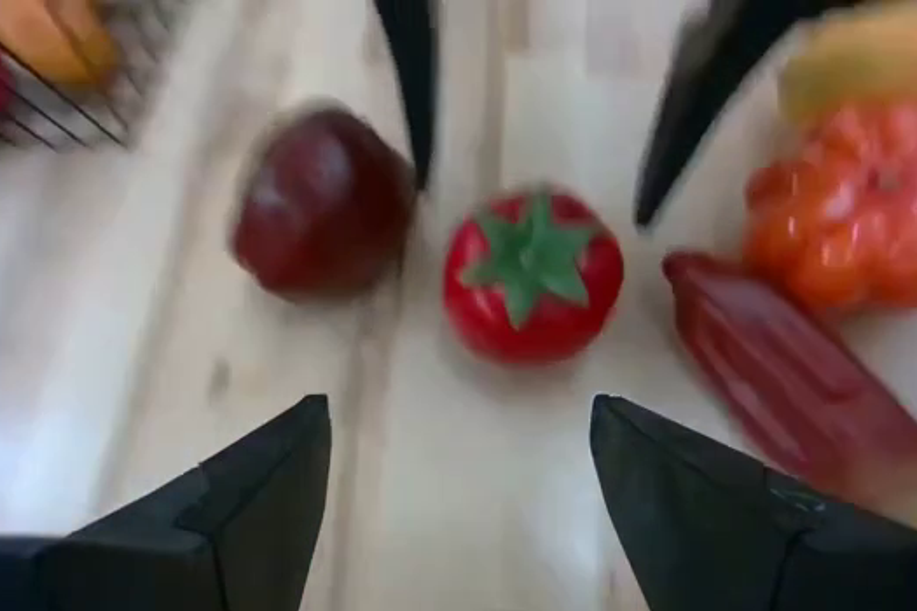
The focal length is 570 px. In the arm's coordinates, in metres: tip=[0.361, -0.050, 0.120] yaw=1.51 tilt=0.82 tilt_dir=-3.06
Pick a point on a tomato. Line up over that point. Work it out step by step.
Tomato: at (533, 278)
Where the gripper would land: (488, 511)
Offset right in the image ≈ 0.022 m
Offset up in the image ≈ 0.067 m
Image right, in the arm's axes = (cos(yaw), sin(yaw)) = (cos(1.51), sin(1.51)) = (0.061, 0.998)
Image up, in the arm's axes = (-sin(yaw), cos(yaw)) = (-0.998, 0.061)
Move = offset right × image right + offset up × image up = 0.022 × (0.061, 0.998) + 0.067 × (-0.998, 0.061) = (-0.066, 0.026) m
Target = tip + move = (0.361, -0.050) + (-0.066, 0.026) = (0.295, -0.024) m
Distance to move = √((-0.066)² + 0.026²) = 0.071 m
Already lined up (within 0.02 m)? 0.071 ≥ 0.02, so no
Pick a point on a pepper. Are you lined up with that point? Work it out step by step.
Pepper: at (828, 425)
Where the gripper would land: (488, 511)
Offset right in the image ≈ 0.115 m
Offset up in the image ≈ 0.020 m
Image right, in the arm's axes = (cos(yaw), sin(yaw)) = (cos(1.51), sin(1.51)) = (0.061, 0.998)
Image up, in the arm's axes = (-sin(yaw), cos(yaw)) = (-0.998, 0.061)
Move = offset right × image right + offset up × image up = 0.115 × (0.061, 0.998) + 0.020 × (-0.998, 0.061) = (-0.013, 0.116) m
Target = tip + move = (0.361, -0.050) + (-0.013, 0.116) = (0.348, 0.066) m
Distance to move = √((-0.013)² + 0.116²) = 0.117 m
Lined up (within 0.02 m)? 0.117 ≥ 0.02, so no
